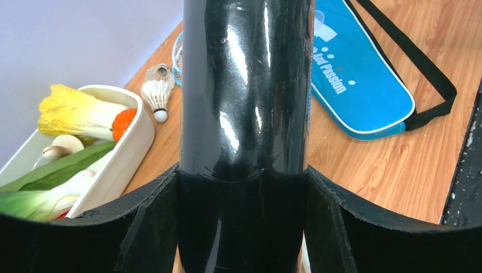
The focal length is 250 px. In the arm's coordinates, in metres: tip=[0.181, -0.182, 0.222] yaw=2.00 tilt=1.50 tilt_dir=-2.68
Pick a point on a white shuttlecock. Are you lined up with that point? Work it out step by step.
White shuttlecock: pixel (158, 86)
Spot straight below the gripper: (243, 167)
Offset right in the picture ≈ -0.256 m
Offset up in the picture ≈ 0.312 m
Picture right, in the arm's axes = (cos(yaw), sin(yaw)) = (cos(2.00), sin(2.00)) = (-0.416, 0.909)
Picture up, in the arm's axes = (-sin(yaw), cos(yaw)) = (-0.909, -0.416)
Move = offset right × picture right + offset up × picture up = -0.256 × (-0.416, 0.909) + 0.312 × (-0.909, -0.416) = (-0.177, -0.362) m
New position = tip + move = (0.181, -0.182) + (-0.177, -0.362) = (0.004, -0.544) m
Length of the move = √((-0.177)² + (-0.362)²) = 0.403 m
Lined up (within 0.02 m)? 0.403 ≥ 0.02, so no
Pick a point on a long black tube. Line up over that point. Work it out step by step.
Long black tube: pixel (248, 36)
Spot straight below the gripper: (243, 167)
Offset right in the picture ≈ 0.031 m
Offset up in the picture ≈ 0.015 m
Picture right, in the arm's axes = (cos(yaw), sin(yaw)) = (cos(2.00), sin(2.00)) = (-0.416, 0.909)
Picture up, in the arm's axes = (-sin(yaw), cos(yaw)) = (-0.909, -0.416)
Move = offset right × picture right + offset up × picture up = 0.031 × (-0.416, 0.909) + 0.015 × (-0.909, -0.416) = (-0.027, 0.022) m
New position = tip + move = (0.181, -0.182) + (-0.027, 0.022) = (0.154, -0.160) m
Length of the move = √((-0.027)² + 0.022²) = 0.035 m
Lined up to begin with (within 0.02 m)? 0.035 ≥ 0.02, so no
